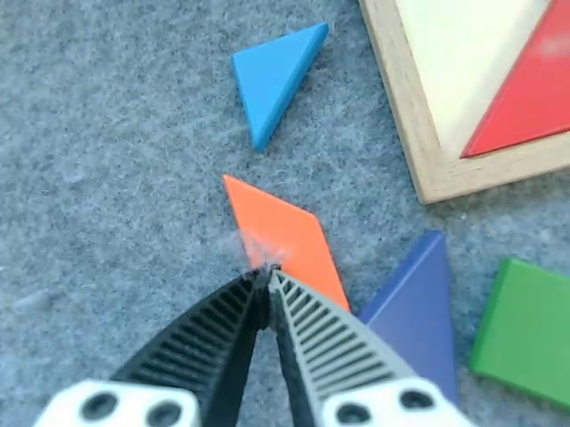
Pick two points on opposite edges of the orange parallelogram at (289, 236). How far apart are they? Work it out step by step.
Actual size ≈ 1.8 cm
Edges: (277, 259), (305, 210)
Size in the image = sqrt((305 - 277)^2 + (259 - 210)^2) = 56 px
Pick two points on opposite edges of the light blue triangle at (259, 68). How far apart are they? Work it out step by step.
Actual size ≈ 2.5 cm
Edges: (233, 54), (297, 89)
Size in the image = sqrt((297 - 233)^2 + (89 - 54)^2) = 73 px
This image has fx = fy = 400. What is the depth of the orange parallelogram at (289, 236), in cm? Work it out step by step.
Depth = focal length * actual size / size in the image = 400 * 1.8 / 56 = 12.9 cm
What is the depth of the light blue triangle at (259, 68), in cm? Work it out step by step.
Depth = focal length * actual size / size in the image = 400 * 2.5 / 73 = 13.7 cm
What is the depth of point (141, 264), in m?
0.144
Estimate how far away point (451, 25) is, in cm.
13.2
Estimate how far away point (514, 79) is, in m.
0.120
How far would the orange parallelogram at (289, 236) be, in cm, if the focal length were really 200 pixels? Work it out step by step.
Depth = focal length * actual size / size in the image = 200 * 1.8 / 56 = 6.4 cm
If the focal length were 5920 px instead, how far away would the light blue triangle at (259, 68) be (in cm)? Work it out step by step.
Depth = focal length * actual size / size in the image = 5920 * 2.5 / 73 = 202.7 cm
